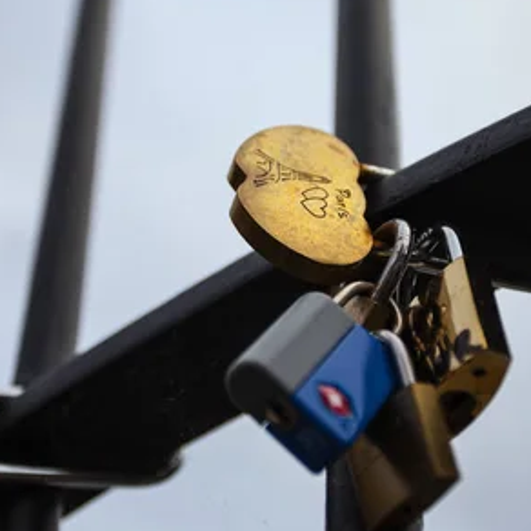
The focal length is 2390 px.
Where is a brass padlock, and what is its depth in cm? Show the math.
Location: (460, 335)
Edge pixels: (450, 228), (470, 422)
Span in pixels = √((470 − 450)² + (422 − 228)²) = 195 px
Real span ≈ 5.8 cm
Distance = focal length × real span ÷ span in pixels = 2390 × 5.8 ÷ 195 = 71.1 cm
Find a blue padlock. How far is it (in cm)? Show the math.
Location: (313, 380)
Edge pixels: (284, 446), (344, 311)
Span in pixels = √((344 − 284)² + (446 − 311)²) = 148 px
Real span ≈ 4.1 cm
Distance = focal length × real span ÷ span in pixels = 2390 × 4.1 ÷ 148 = 66.2 cm
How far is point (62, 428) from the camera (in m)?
0.917
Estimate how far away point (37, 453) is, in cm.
93.7
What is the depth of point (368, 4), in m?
0.915
